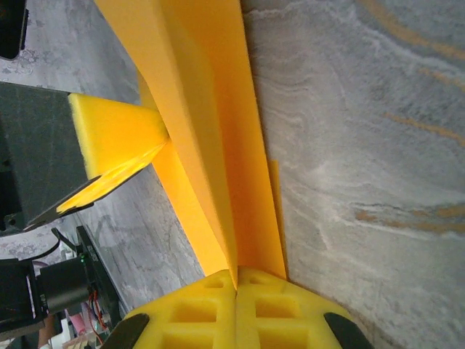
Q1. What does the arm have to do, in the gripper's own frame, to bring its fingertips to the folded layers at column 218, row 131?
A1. Left by 0.2 in, up by 1.8 in, forward by 0.6 in

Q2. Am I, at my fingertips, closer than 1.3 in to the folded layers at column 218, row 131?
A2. No

